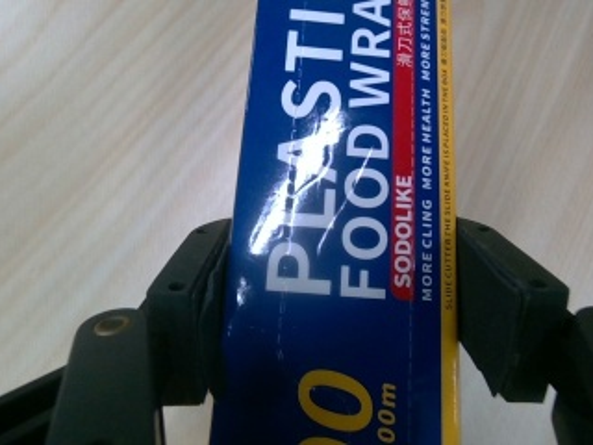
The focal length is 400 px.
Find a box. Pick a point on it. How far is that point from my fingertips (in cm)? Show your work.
Where the fingertips would meet: at (334, 249), depth: about 11.4 cm
Box: at (340, 340), depth: about 7.4 cm
Forward = object depth - fingertip depth = 7.4 - 11.4 = -4.0 cm
Right of the fingertips: about -0.2 cm
Down from the fingertips: about 1.4 cm
Total distance = sqrt(forward^2 + right^2 + down^2) = sqrt((-4.0)^2 + (-0.2)^2 + 1.4^2) = 4.2 cm
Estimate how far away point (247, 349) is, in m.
0.074
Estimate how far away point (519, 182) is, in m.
0.157
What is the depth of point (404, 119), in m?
0.084
